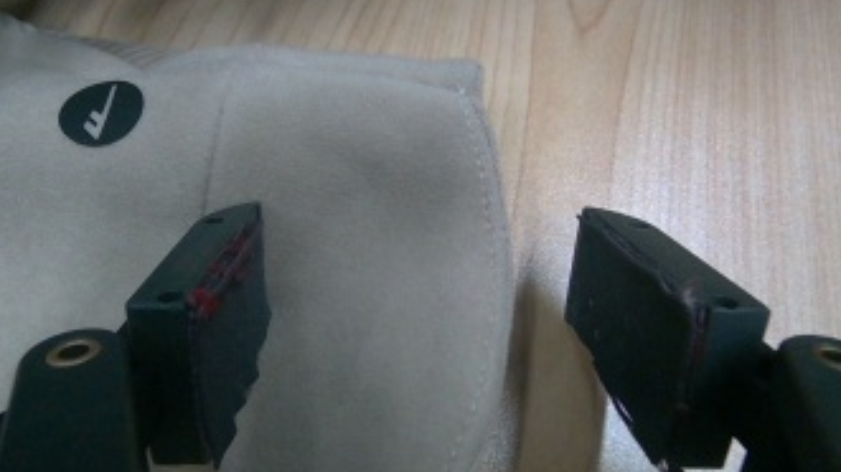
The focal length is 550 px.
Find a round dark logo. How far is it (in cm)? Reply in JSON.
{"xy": [115, 118], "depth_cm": 10.3}
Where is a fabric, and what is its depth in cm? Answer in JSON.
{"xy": [3, 224], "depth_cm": 9.9}
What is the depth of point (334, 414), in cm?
8.4
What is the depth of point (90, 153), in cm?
10.1
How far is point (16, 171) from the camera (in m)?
0.10
